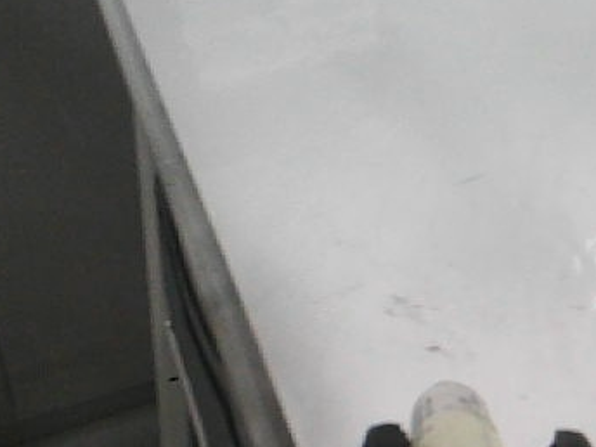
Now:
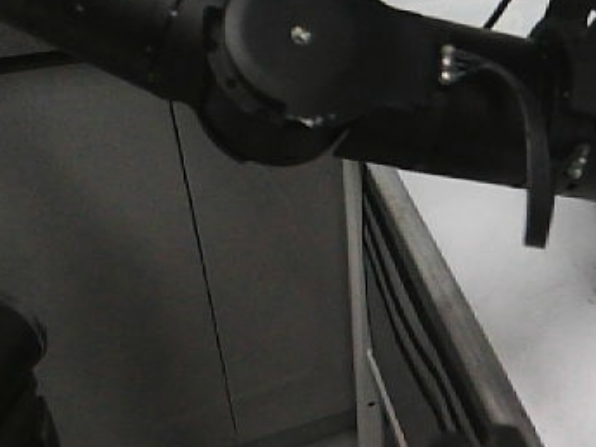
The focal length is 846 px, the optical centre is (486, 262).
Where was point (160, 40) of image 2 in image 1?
moved
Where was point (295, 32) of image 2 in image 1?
moved
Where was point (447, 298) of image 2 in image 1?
[216, 295]
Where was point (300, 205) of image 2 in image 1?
[81, 152]
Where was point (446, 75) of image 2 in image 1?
moved
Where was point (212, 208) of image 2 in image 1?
out of view
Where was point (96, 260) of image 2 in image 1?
out of view
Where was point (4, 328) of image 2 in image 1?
moved
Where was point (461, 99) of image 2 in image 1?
moved
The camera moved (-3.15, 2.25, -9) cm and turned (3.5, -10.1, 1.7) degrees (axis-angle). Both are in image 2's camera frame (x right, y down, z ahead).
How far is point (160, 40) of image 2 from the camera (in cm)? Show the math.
Match in image 1: it moved, so can't triangulate
Depth by eye ≈ 26.0 cm
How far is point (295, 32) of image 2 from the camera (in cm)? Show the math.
Match in image 1: it moved, so can't triangulate
Depth by eye ≈ 25.4 cm
